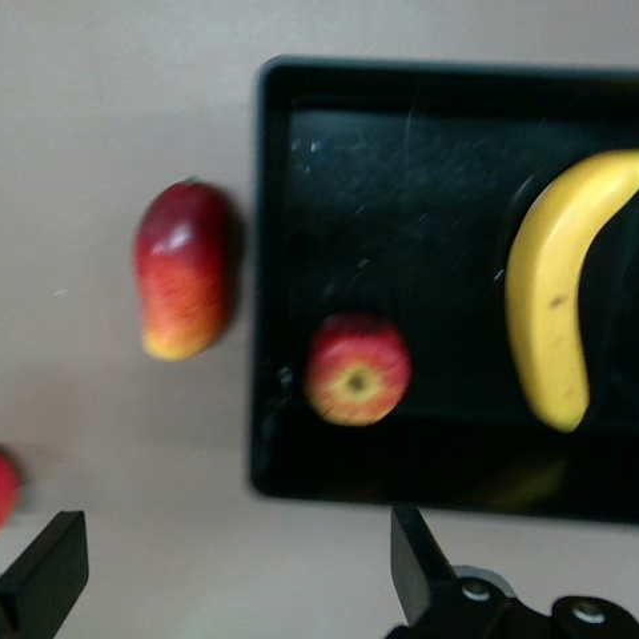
Is the red-yellow apple located at <357, 366> on the left or right of the gripper as seen in the photo?
1: left
2: right
2
Which one, up or down in the camera frame, makes the tool point straight at the red-yellow apple located at <357, 366>?
1: down
2: up
2
how far should the hand go to the side and up or down to be in front of the banana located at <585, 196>
1: left by 192 millimeters / down by 125 millimeters
2: right by 192 millimeters / up by 125 millimeters
3: right by 192 millimeters / down by 125 millimeters
4: left by 192 millimeters / up by 125 millimeters
2
Where along the depth axis is the red-yellow apple located at <357, 366>, counting from the camera?
1: 317 millimeters
2: 528 millimeters
3: 877 millimeters
1
